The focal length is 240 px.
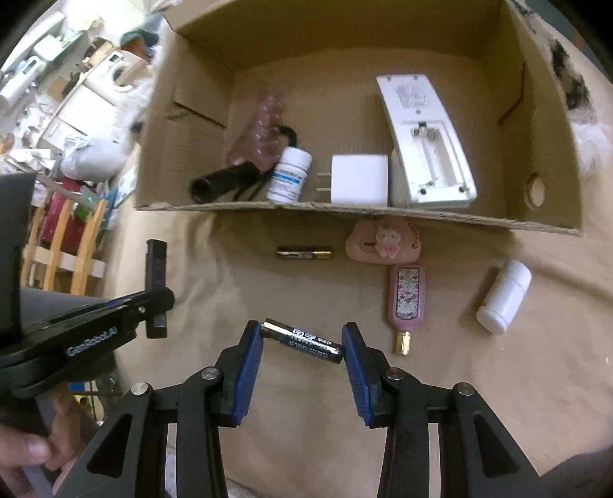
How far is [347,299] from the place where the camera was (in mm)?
174

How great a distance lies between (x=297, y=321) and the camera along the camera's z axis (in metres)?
0.180

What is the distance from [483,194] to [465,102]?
0.316ft

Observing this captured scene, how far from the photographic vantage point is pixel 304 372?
0.167m

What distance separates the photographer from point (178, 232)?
25.0 cm

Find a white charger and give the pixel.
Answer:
(358, 180)

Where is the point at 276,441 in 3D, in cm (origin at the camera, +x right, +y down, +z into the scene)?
(-2.5, 16.4, 15.6)

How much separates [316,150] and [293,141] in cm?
2.4

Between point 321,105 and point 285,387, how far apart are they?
259mm

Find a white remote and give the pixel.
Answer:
(427, 141)

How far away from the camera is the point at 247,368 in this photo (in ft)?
0.259

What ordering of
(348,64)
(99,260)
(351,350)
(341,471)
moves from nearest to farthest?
(351,350) < (341,471) < (348,64) < (99,260)

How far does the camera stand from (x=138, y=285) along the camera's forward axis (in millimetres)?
264

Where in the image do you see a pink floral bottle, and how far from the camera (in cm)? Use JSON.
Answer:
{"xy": [407, 298], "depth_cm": 15.5}

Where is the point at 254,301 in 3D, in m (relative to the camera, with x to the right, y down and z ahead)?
(-0.044, 0.044, 0.196)

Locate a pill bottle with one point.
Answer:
(290, 174)

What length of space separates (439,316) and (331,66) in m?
0.259

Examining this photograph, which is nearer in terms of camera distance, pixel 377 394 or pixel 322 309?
pixel 377 394

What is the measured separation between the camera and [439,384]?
13.5 cm

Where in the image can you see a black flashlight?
[223,182]

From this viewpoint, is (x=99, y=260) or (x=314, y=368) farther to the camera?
(x=99, y=260)

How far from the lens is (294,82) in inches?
8.58

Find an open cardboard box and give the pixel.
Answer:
[344, 210]
